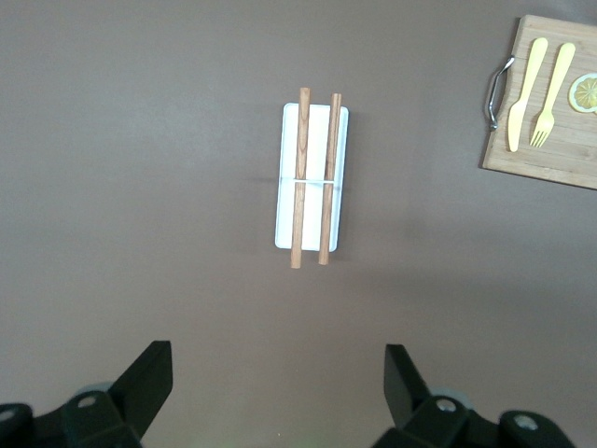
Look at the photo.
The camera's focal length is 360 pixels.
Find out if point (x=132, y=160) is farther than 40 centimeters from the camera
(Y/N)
Y
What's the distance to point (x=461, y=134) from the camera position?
Roughly 59 centimeters
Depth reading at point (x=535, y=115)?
Roughly 57 centimeters
